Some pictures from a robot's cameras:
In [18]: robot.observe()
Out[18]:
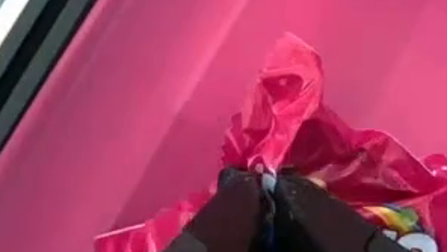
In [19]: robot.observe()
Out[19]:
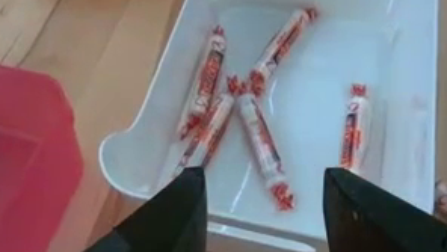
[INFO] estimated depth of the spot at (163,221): 8 centimetres
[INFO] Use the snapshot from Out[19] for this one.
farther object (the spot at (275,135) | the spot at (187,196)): the spot at (275,135)
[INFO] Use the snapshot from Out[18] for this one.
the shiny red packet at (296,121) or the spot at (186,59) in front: the shiny red packet at (296,121)
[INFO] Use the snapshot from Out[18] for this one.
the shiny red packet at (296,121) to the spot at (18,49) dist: 11 centimetres
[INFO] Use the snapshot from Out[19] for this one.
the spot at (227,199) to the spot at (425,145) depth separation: 7 centimetres
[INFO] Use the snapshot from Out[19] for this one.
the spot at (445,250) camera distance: 7 centimetres
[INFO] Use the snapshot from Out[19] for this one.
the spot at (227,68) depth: 32 centimetres
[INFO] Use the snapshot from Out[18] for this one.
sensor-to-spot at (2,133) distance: 17 centimetres
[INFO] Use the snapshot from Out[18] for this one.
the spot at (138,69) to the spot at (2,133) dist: 5 centimetres
